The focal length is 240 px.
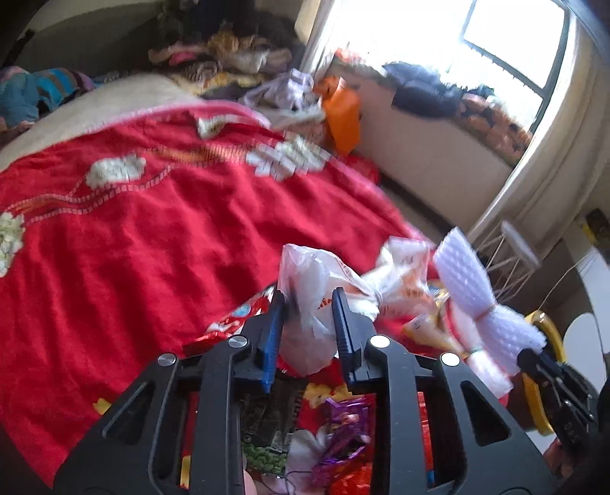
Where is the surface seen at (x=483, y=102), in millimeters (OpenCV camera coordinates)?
(1022, -803, 865)

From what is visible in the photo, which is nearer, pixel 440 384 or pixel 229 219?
pixel 440 384

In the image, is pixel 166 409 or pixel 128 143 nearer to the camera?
pixel 166 409

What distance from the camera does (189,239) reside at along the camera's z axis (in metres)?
0.204

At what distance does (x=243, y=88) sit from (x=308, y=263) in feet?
4.976

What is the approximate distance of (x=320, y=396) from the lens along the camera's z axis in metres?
0.145

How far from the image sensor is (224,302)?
0.177 metres

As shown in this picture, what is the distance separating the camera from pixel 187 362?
0.069m

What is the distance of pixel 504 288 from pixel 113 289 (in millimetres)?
1327

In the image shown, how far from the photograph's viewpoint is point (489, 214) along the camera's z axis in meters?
0.910

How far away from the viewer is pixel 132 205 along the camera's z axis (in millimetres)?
206

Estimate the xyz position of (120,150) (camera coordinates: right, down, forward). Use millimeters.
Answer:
(-311, -156, 283)

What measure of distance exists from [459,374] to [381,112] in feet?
5.243

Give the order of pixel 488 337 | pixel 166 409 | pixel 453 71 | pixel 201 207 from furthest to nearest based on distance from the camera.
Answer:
1. pixel 453 71
2. pixel 201 207
3. pixel 488 337
4. pixel 166 409

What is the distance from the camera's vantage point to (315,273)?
11.6 centimetres

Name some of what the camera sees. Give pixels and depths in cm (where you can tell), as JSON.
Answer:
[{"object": "curtained window", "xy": [507, 45]}, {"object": "red flowered blanket", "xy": [133, 228], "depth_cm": 18.8}]

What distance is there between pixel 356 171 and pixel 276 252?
122.2 centimetres

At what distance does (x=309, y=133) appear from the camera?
47.28 inches
